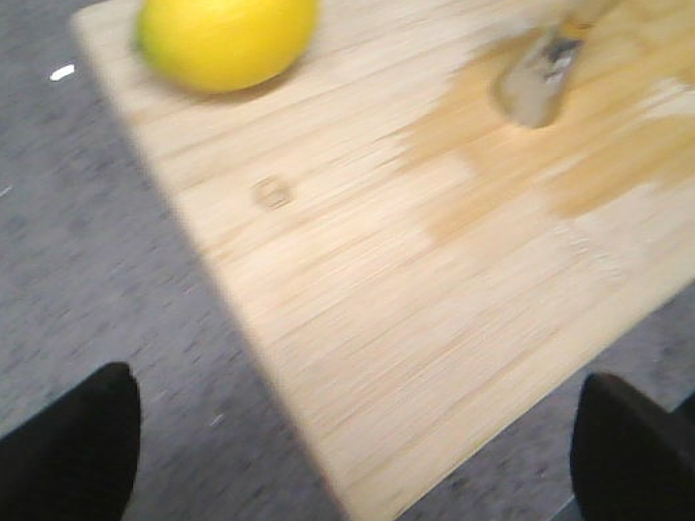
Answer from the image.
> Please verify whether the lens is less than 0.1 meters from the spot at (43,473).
yes
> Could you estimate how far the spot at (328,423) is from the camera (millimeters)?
247
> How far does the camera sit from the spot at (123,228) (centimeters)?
28.8
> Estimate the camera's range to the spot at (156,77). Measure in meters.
0.307
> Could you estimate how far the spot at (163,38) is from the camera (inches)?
10.5
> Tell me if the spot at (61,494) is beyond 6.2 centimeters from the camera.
yes
